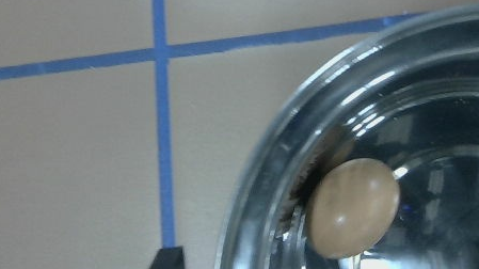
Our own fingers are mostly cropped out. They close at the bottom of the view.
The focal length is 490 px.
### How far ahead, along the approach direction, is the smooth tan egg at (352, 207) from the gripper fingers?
approximately 10.5cm

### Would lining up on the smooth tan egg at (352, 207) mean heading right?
yes

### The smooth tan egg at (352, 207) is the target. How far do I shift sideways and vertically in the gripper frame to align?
right 2.4cm, down 2.1cm

